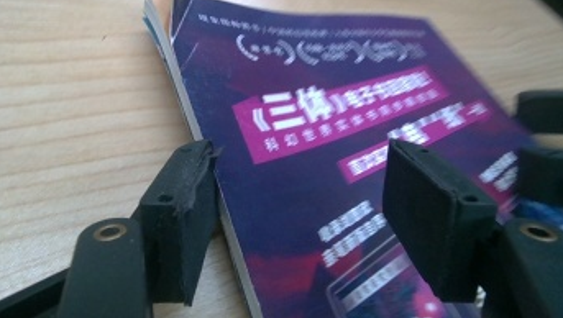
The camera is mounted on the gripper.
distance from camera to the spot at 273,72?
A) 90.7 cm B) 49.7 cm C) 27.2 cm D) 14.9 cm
D

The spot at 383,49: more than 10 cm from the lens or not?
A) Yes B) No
A

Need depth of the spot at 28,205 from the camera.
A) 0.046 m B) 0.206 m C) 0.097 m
C

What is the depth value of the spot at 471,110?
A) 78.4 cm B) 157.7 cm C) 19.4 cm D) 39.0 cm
C

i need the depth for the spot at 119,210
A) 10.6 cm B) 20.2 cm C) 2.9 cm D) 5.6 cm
A

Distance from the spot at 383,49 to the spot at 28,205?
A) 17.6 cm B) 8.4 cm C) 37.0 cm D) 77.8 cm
A

